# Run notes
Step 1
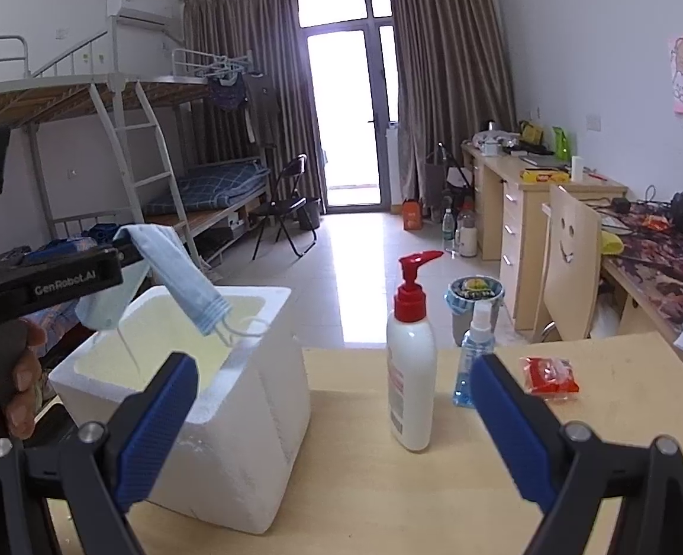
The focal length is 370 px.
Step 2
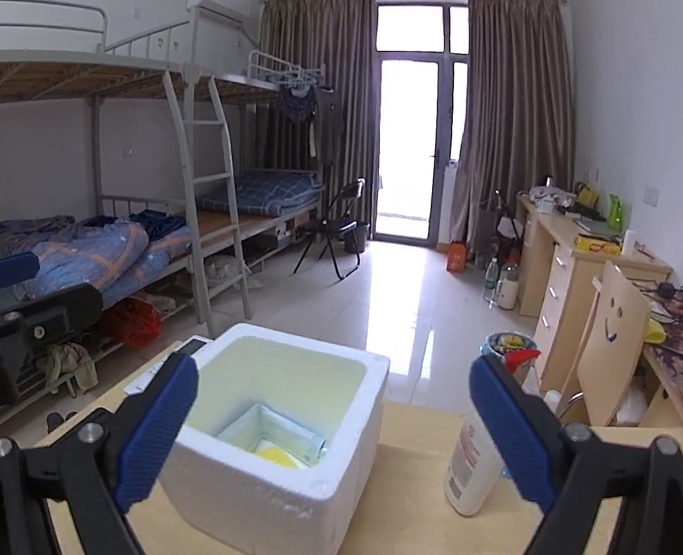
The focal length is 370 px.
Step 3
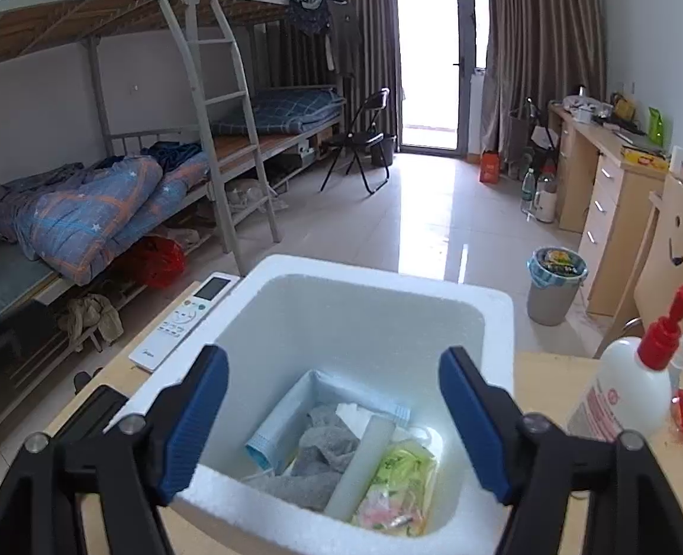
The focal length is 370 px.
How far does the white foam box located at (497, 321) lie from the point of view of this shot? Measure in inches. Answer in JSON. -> {"value_in": 7.6}
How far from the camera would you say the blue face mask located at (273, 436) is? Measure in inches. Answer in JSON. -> {"value_in": 9.3}
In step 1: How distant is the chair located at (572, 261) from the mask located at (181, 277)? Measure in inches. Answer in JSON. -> {"value_in": 36.5}
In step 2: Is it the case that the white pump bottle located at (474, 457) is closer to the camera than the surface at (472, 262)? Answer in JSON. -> {"value": true}
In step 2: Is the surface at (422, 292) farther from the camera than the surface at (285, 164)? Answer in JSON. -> {"value": false}
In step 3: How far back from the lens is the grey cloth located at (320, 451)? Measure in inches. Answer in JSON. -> {"value_in": 9.5}
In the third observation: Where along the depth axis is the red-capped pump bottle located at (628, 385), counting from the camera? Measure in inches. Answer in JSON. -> {"value_in": 6.9}
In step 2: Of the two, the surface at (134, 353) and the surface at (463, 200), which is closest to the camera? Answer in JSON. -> {"value": "surface at (134, 353)"}
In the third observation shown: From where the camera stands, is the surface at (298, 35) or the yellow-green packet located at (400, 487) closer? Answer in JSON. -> {"value": "yellow-green packet located at (400, 487)"}
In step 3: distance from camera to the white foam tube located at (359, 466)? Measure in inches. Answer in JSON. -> {"value_in": 8.9}
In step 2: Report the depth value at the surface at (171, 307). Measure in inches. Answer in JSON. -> {"value_in": 80.0}
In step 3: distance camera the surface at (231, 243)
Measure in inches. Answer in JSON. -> {"value_in": 67.5}
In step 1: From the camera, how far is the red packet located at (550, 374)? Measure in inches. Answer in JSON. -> {"value_in": 14.5}
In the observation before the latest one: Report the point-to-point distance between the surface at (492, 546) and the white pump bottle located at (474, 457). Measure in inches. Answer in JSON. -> {"value_in": 4.7}
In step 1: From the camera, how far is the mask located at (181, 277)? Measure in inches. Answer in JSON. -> {"value_in": 8.3}
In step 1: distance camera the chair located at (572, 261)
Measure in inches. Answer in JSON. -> {"value_in": 31.9}
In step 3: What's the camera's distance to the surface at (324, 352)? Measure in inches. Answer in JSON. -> {"value_in": 10.7}
